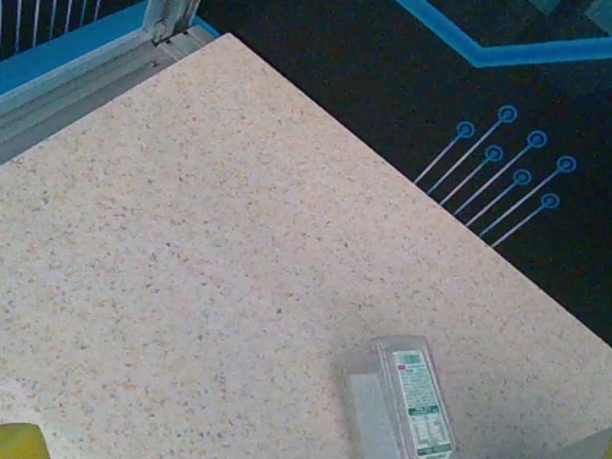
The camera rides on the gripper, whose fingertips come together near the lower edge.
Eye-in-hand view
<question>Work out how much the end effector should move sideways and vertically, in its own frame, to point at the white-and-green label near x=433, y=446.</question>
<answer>right 7.2 cm, then down 20.9 cm</answer>
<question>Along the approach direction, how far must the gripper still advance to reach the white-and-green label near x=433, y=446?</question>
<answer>20.3 cm</answer>
